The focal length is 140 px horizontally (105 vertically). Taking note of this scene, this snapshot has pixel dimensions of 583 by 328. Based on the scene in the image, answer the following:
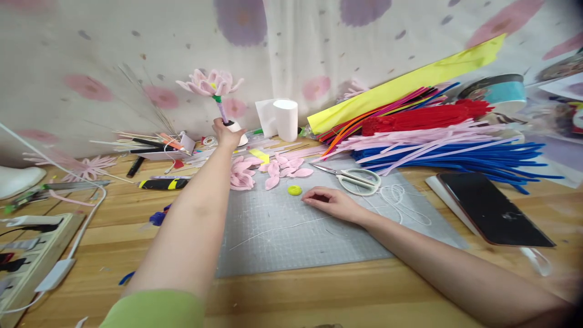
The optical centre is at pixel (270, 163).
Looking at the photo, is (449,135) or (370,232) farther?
(449,135)

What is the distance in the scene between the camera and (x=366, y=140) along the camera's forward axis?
0.336 meters

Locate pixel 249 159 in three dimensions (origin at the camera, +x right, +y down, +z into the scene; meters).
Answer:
(-0.060, -0.015, 0.421)

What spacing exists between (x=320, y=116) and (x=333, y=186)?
265 mm

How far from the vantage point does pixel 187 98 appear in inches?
14.92

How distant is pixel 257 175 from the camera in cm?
40.0

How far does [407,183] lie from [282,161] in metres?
0.302

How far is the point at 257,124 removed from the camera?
50.0 cm

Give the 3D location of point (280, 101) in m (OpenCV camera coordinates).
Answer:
(0.024, -0.207, 0.364)

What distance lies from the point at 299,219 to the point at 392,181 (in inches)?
9.77

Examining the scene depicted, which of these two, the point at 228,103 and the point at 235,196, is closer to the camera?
the point at 235,196

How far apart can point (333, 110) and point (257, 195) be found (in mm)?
378

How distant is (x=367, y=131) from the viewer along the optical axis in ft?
1.167

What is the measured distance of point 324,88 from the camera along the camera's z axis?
0.387m

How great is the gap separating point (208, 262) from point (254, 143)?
390 millimetres

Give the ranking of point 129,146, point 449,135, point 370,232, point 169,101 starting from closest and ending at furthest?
1. point 370,232
2. point 449,135
3. point 169,101
4. point 129,146

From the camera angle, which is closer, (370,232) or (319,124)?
(370,232)

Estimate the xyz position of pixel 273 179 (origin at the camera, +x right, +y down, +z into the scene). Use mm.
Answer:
(7, 52, 373)

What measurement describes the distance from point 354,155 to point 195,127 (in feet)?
1.638

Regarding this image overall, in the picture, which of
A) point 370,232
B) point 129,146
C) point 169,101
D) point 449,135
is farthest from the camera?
point 129,146

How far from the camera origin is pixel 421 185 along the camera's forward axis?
0.331 meters

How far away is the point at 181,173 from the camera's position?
45.3 cm

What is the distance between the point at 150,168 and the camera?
1.615 ft
